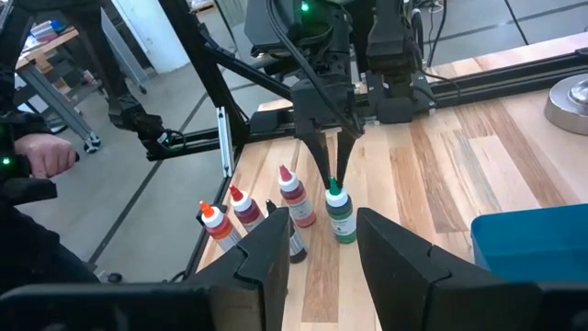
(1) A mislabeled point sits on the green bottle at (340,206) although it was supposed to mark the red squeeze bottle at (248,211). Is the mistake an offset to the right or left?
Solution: Right
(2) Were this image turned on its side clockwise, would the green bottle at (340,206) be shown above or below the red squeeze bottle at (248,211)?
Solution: Below
